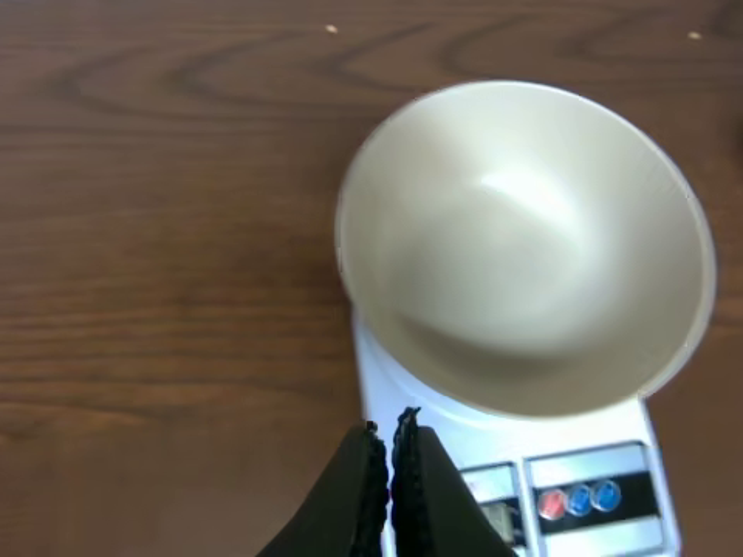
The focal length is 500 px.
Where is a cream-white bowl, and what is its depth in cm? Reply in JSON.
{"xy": [530, 268], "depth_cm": 28.6}
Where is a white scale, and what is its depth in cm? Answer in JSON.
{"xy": [564, 474], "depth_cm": 26.2}
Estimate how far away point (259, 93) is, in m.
0.37
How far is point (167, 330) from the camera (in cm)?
30.0
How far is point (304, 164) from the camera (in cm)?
35.0
